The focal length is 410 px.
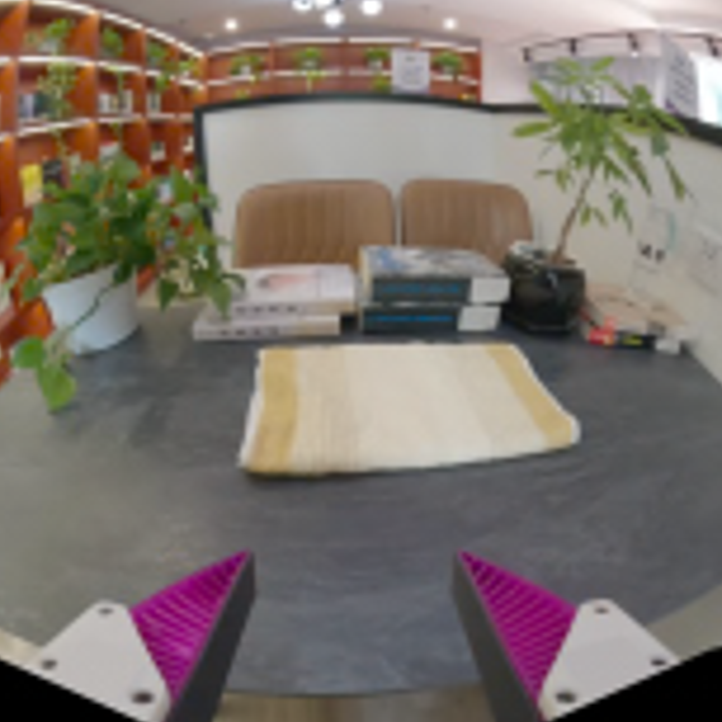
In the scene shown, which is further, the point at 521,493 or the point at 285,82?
the point at 285,82

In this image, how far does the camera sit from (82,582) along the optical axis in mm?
242

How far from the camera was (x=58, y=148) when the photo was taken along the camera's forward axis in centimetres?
161.4

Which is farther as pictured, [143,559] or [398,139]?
[398,139]

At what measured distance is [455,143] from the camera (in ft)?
4.549

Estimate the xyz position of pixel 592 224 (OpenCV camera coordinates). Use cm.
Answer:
(61.2, -37.4, 92.7)

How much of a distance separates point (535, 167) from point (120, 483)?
136.4cm

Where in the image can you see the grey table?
[101,507]

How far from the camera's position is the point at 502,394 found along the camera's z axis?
46.1cm

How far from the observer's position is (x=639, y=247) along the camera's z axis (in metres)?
0.582

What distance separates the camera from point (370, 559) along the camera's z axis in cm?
28.9

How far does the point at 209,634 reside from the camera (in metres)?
0.086

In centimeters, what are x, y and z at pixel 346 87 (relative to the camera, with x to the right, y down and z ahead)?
(-12.3, -305.9, 384.1)

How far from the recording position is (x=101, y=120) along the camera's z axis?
1925 millimetres

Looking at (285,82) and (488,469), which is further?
(285,82)

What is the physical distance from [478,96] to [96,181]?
484.1 centimetres

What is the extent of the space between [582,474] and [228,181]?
1.502m

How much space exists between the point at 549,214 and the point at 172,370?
113.7 centimetres

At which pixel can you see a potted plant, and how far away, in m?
(110, 238), 0.464 m

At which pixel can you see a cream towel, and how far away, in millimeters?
(408,403), 447 millimeters
